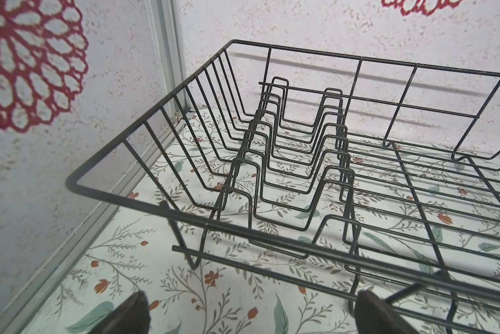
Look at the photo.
What left-right shift would put the TCP in line with the dish rack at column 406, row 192? Answer: right 8.4 inches
Determine the axial distance between the fingertips and the dish rack. Answer: about 7.9 inches
